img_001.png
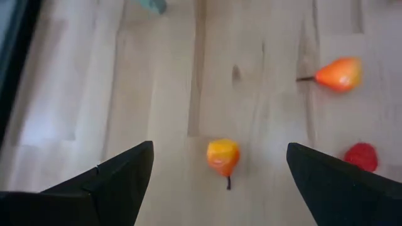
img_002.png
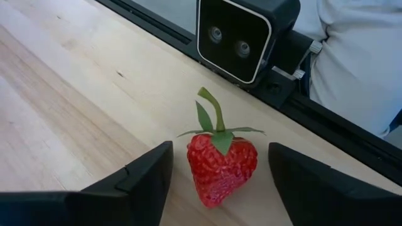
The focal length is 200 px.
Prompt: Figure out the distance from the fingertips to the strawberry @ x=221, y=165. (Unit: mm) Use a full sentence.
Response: The gap from the gripper tips to the strawberry @ x=221, y=165 is around 29mm.

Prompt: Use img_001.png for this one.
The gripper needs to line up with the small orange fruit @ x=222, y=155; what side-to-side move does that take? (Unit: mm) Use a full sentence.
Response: The left/right gap between the gripper fingers and the small orange fruit @ x=222, y=155 measures 6mm to the right.

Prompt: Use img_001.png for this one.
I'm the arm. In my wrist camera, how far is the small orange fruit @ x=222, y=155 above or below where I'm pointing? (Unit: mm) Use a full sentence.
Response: Relative to where the jaws point in the wrist view, the small orange fruit @ x=222, y=155 is 35mm down.

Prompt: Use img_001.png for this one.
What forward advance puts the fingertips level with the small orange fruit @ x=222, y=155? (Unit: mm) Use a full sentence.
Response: Only counting the approach direction, the small orange fruit @ x=222, y=155 is forward of the fingertip plane by 52mm.

